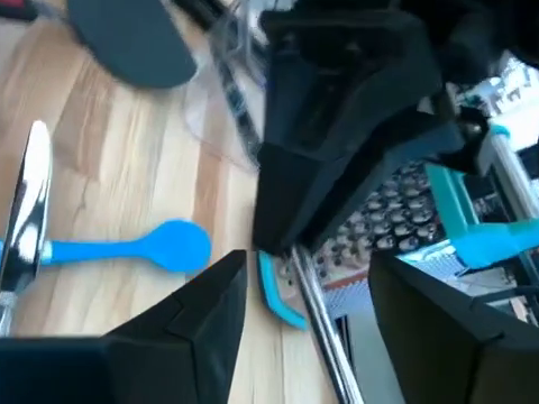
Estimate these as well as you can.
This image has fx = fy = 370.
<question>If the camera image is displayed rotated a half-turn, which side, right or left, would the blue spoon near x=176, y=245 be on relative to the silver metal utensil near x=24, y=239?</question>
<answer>left</answer>
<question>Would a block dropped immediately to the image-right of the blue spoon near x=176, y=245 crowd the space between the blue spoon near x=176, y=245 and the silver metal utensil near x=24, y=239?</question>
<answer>no</answer>
